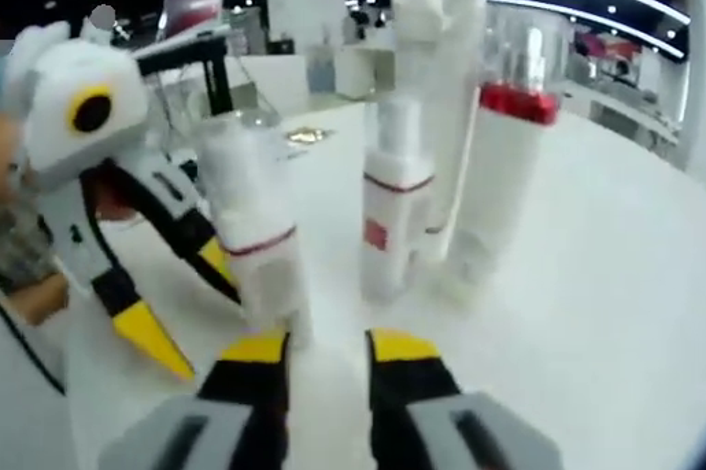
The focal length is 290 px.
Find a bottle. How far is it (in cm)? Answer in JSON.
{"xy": [398, 182], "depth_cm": 12.1}
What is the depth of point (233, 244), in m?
0.10
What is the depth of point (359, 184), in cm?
29.3
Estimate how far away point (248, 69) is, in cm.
175.1
